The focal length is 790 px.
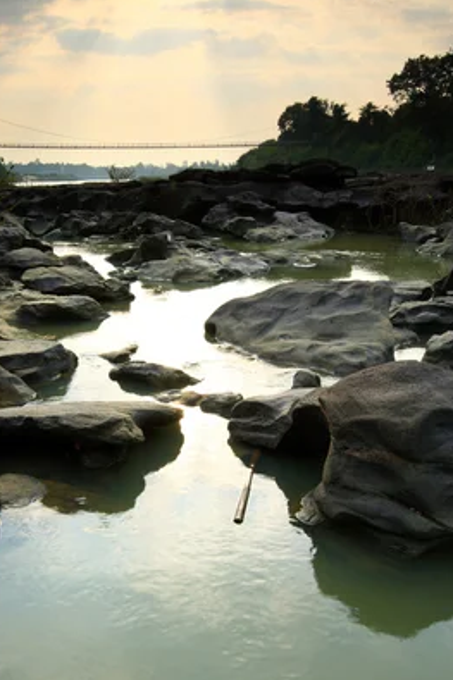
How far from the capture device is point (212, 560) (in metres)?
2.52

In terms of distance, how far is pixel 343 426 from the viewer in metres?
2.88

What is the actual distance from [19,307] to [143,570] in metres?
4.54

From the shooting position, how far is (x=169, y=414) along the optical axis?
146 inches

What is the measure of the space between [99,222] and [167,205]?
1.67 metres

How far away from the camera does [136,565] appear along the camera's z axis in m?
2.48

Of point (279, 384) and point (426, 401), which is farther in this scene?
point (279, 384)

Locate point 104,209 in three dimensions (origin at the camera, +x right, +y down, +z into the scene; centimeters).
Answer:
(-310, -331, 1999)

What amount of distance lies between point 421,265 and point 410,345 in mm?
5584

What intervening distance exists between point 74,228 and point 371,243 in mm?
6883

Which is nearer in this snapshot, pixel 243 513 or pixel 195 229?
pixel 243 513

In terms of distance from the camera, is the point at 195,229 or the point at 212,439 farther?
the point at 195,229

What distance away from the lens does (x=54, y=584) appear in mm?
2348

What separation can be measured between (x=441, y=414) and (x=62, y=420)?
59.6 inches

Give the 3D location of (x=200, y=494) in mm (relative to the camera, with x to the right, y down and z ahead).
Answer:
(-102, 610, 3072)

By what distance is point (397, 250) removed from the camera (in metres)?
13.4

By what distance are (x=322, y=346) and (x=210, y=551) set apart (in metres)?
2.84

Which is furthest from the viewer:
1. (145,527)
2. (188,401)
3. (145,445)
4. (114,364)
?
(114,364)

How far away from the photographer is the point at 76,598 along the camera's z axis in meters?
2.27

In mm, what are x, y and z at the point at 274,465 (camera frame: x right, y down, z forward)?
(207, 542, 3385)

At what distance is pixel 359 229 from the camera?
1748cm

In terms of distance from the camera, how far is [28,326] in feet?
20.9

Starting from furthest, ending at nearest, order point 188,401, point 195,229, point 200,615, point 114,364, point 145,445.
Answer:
1. point 195,229
2. point 114,364
3. point 188,401
4. point 145,445
5. point 200,615
